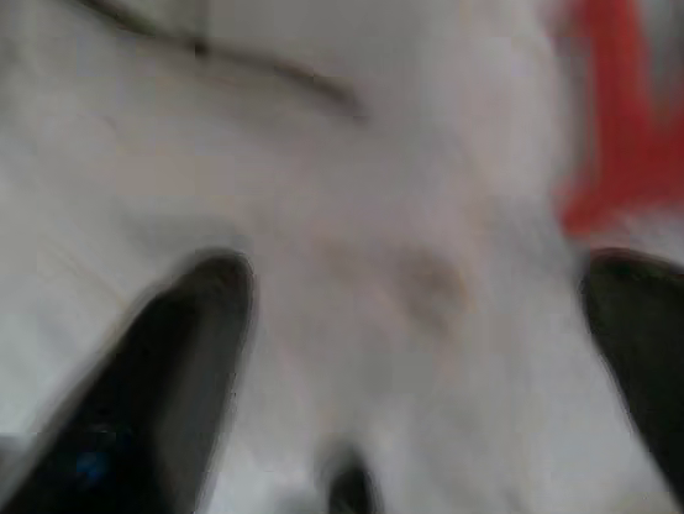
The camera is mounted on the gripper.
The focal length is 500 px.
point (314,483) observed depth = 25 inches
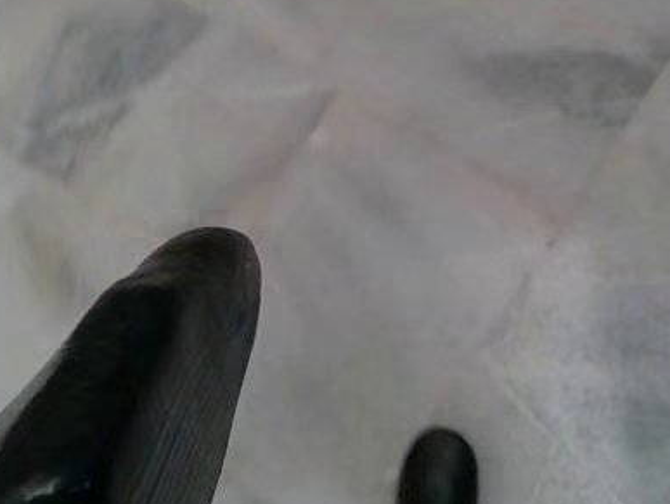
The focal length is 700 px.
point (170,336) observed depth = 3 inches
